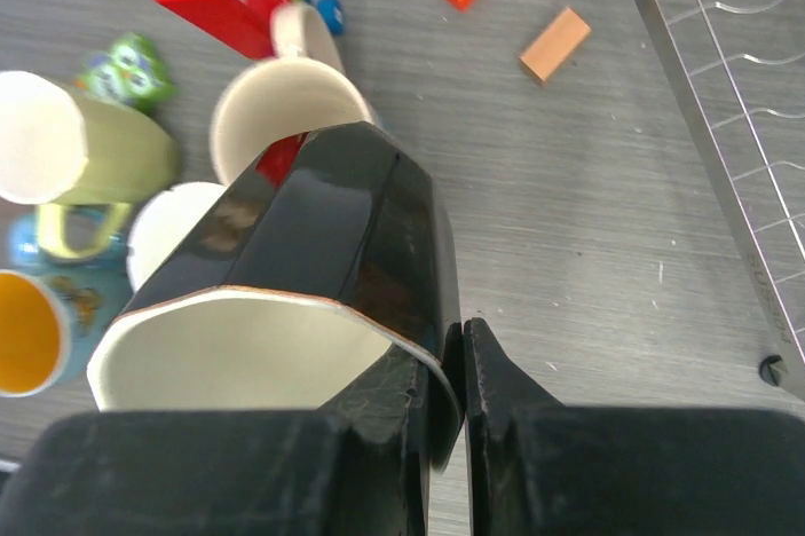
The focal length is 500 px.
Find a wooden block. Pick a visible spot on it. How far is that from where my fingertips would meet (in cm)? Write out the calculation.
Where the fingertips would meet: at (448, 327), depth: about 14.9 cm
Wooden block: at (563, 34), depth: about 35.9 cm
Ahead = object depth - fingertip depth = 35.9 - 14.9 = 21.0 cm
Right of the fingertips: about 7.9 cm
Down from the fingertips: about -18.7 cm
Total distance = sqrt(ahead^2 + right^2 + down^2) = sqrt(21.0^2 + 7.9^2 + (-18.7)^2) = 29.2 cm
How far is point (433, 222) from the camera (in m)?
0.14
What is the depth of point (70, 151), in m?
0.31
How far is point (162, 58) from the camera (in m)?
0.41
